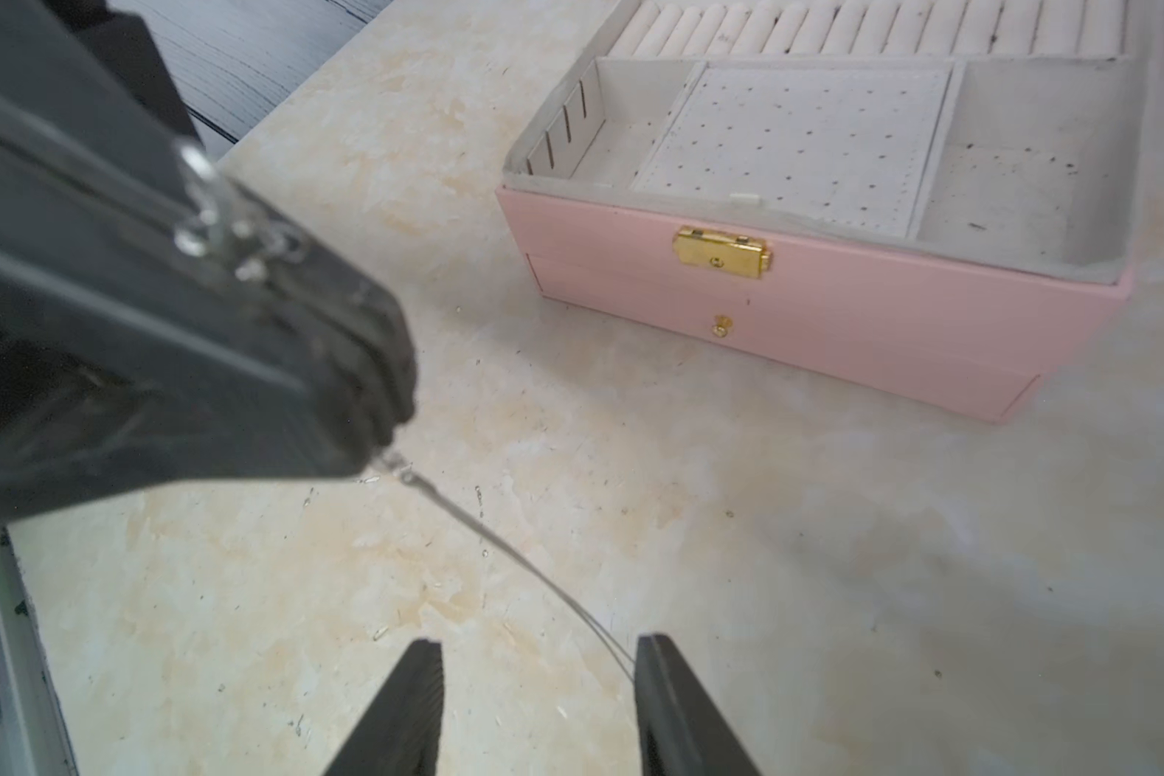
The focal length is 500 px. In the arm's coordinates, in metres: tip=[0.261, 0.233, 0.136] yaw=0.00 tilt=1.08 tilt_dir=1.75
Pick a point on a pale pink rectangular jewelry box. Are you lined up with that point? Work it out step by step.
Pale pink rectangular jewelry box: at (906, 321)
Going straight down, the gripper lands at: (632, 680)
Error right in the picture: about 0.113 m
Error up in the picture: about 0.097 m
Picture right, in the arm's axes = (cos(yaw), sin(yaw)) = (cos(0.00), sin(0.00)) = (1.000, 0.000)
Picture up, in the arm's axes = (-sin(yaw), cos(yaw)) = (0.000, 1.000)
Move = error right * picture right + error up * picture up = 0.113 * (1.000, 0.000) + 0.097 * (0.000, 1.000) = (0.113, 0.097) m
Goal = tip + move = (0.261, 0.233) + (0.113, 0.097) = (0.374, 0.330) m
Length of the move = sqrt(0.113^2 + 0.097^2) = 0.149 m
Lined up (within 0.02 m)? 0.149 >= 0.02, so no
